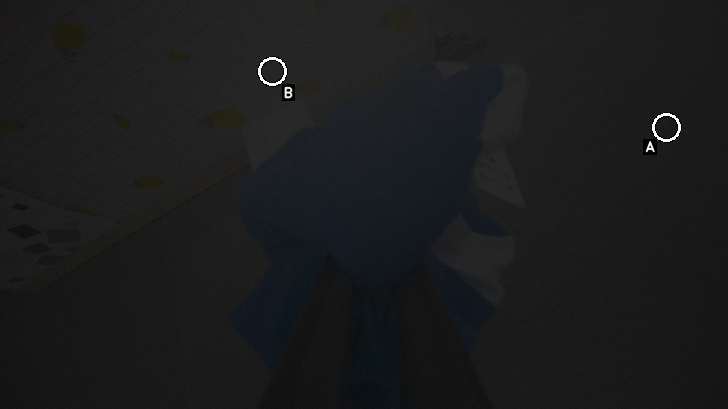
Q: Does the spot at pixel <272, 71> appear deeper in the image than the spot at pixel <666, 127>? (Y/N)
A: Y
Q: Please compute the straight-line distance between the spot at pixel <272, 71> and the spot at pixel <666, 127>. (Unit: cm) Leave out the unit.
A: 80.3
